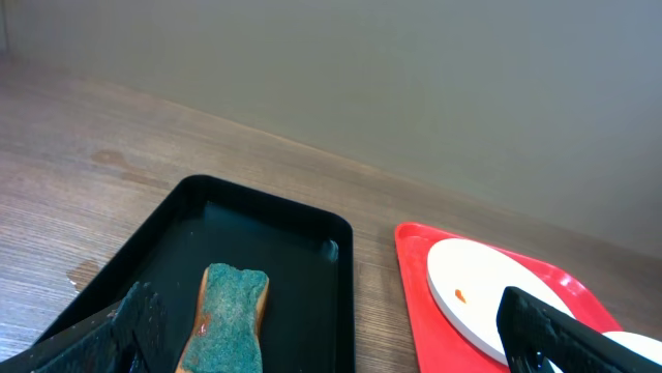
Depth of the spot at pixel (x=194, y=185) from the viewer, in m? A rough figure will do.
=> It's 0.35 metres away.
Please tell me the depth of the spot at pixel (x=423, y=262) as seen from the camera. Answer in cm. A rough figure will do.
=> Looks like 41 centimetres.
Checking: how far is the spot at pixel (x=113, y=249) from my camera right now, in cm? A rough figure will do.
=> It's roughly 29 centimetres from the lens.
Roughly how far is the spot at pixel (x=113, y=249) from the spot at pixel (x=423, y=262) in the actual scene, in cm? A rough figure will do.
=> About 33 centimetres, straight-line.
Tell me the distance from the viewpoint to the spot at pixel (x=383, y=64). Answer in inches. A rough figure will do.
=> About 21 inches.
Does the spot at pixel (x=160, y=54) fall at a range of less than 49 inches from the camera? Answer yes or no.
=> yes
